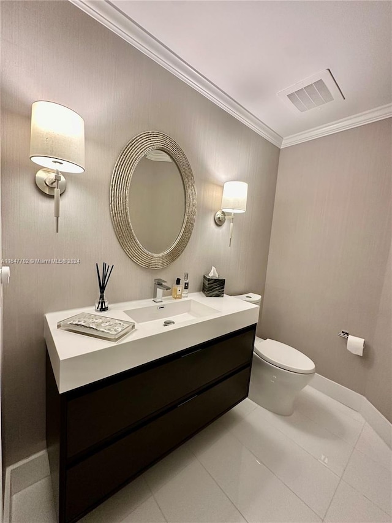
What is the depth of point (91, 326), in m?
1.020
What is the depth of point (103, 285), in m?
1.276
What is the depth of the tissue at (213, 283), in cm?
185.0
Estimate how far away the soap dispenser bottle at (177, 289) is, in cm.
168.0
